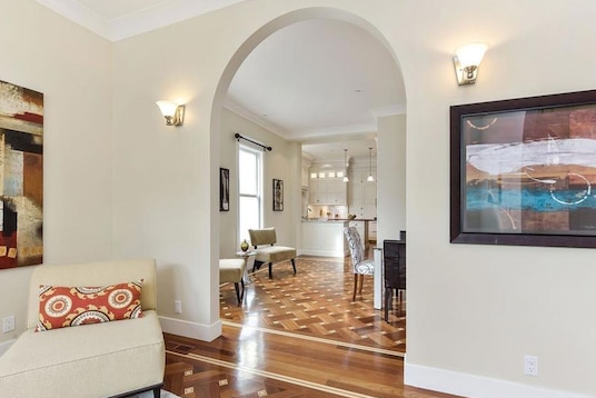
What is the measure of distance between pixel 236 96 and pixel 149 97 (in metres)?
2.16

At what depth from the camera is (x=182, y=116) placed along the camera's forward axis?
9.29ft

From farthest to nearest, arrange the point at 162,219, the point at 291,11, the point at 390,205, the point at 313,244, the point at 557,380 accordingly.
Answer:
the point at 313,244 → the point at 390,205 → the point at 162,219 → the point at 291,11 → the point at 557,380

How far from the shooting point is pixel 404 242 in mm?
3188

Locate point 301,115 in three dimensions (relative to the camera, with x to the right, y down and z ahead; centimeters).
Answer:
(8, -164, 594)

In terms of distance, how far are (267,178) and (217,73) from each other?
3963 mm

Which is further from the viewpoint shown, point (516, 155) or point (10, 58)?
point (10, 58)

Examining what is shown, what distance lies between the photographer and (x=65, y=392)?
156 centimetres

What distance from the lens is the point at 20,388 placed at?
1.47 meters

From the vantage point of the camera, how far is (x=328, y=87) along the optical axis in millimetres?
4506

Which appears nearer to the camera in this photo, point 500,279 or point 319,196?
point 500,279

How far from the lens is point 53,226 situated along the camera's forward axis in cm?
271

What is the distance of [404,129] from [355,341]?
389 centimetres

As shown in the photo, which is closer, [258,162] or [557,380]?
[557,380]

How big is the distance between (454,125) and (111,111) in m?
3.23

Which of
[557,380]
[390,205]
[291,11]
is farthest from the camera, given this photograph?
[390,205]

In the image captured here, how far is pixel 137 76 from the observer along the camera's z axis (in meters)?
3.08

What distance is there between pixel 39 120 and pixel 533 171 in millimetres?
3742

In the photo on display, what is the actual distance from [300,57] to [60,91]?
245 centimetres

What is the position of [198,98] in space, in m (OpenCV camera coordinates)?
(-0.91, -0.91, 2.78)

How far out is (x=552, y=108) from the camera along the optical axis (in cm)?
172

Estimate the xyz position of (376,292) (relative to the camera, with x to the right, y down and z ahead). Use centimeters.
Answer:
(96, 116, 361)

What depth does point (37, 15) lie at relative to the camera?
262 centimetres
